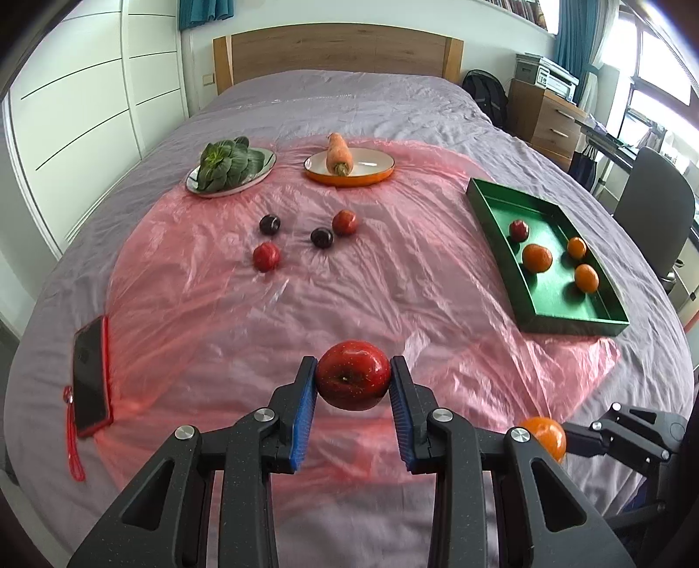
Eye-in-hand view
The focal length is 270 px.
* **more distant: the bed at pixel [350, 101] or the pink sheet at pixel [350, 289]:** The bed
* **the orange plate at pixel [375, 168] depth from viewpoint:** 46.8 cm
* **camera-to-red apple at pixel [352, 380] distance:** 9.9 cm
